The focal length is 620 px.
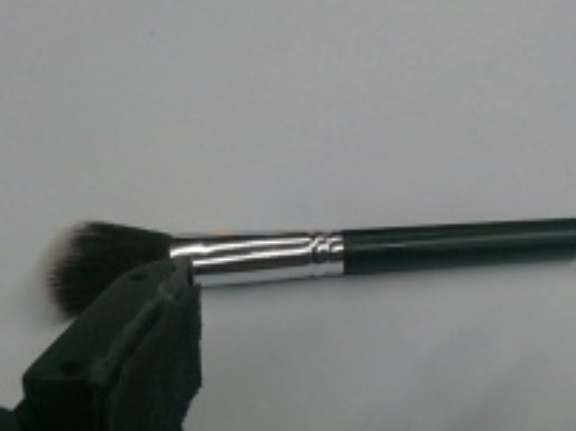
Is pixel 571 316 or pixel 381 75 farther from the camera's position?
pixel 381 75

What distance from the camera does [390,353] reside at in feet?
0.507

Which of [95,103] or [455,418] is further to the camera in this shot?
[95,103]

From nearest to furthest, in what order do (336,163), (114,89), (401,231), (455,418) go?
(455,418) < (401,231) < (336,163) < (114,89)

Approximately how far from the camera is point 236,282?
16.9cm

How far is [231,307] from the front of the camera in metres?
0.165

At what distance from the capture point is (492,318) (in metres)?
0.160

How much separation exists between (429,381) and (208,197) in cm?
8.6

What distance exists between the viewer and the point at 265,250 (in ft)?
0.556

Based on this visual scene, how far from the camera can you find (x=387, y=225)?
181 millimetres

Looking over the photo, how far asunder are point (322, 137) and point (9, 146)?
0.099 m

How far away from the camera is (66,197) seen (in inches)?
7.51

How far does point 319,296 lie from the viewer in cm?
16.6

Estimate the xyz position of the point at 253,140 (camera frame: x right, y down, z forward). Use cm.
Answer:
(-1.0, -2.4, 20.5)

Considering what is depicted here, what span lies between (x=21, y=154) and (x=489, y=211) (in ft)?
0.482

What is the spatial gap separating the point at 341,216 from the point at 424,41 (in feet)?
0.311

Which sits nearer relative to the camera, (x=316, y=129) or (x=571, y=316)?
(x=571, y=316)

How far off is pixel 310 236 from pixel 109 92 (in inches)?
3.80

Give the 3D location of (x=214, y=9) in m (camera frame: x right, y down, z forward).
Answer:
(-0.028, -0.081, 0.252)

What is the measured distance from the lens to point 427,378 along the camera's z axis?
0.491 feet

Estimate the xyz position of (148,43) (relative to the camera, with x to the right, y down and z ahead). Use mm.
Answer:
(-51, -63, 238)

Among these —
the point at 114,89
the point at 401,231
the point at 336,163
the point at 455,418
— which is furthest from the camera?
the point at 114,89
